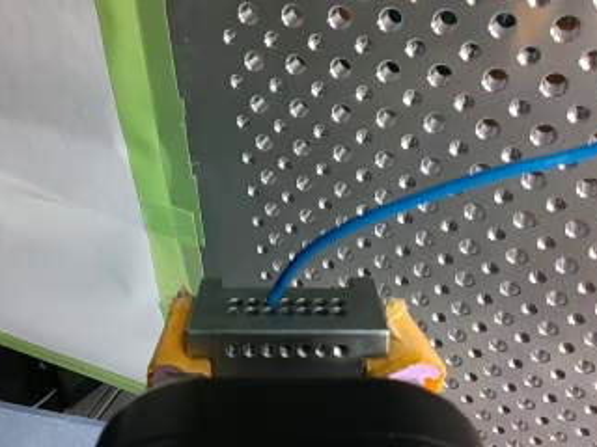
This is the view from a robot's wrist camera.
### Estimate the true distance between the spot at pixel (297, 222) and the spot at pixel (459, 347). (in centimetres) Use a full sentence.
The segment joining the spot at pixel (297, 222) and the spot at pixel (459, 347) has a length of 11.0 centimetres.

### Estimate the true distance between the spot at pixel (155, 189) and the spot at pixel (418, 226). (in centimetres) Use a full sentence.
The segment joining the spot at pixel (155, 189) and the spot at pixel (418, 226) has a length of 15.3 centimetres.

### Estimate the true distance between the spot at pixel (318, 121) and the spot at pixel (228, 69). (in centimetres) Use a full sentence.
The segment joining the spot at pixel (318, 121) and the spot at pixel (228, 69) has a length of 4.7 centimetres.

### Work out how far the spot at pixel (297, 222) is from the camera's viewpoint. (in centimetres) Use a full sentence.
The estimated depth of the spot at pixel (297, 222) from the camera is 29.6 centimetres.

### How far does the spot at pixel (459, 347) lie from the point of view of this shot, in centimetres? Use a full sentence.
From the lens, the spot at pixel (459, 347) is about 30.2 centimetres away.

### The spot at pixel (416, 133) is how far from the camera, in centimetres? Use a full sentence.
From the lens, the spot at pixel (416, 133) is about 23.8 centimetres away.

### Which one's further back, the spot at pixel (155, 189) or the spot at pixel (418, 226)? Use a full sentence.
Looking at the spot at pixel (155, 189) and the spot at pixel (418, 226), the one further back is the spot at pixel (155, 189).

